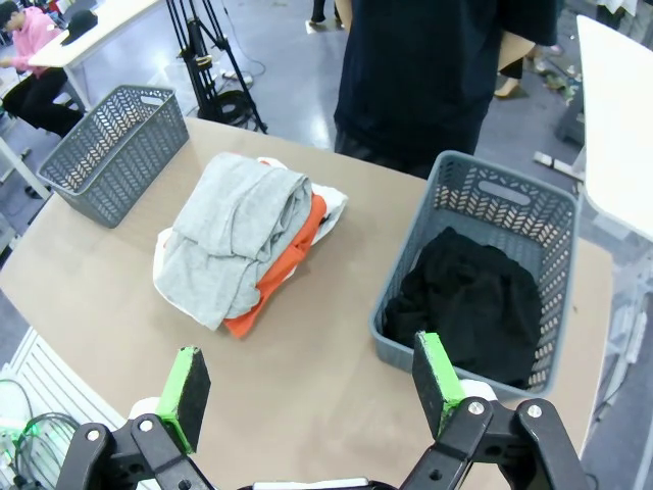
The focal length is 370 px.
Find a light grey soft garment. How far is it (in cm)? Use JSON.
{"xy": [246, 209], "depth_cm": 49.1}
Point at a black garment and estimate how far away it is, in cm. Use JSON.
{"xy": [465, 293], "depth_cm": 46.4}
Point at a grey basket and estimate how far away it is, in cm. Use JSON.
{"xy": [123, 152], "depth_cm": 61.0}
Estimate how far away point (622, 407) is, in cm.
112.8
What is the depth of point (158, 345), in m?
0.537
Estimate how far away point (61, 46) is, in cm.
139.6
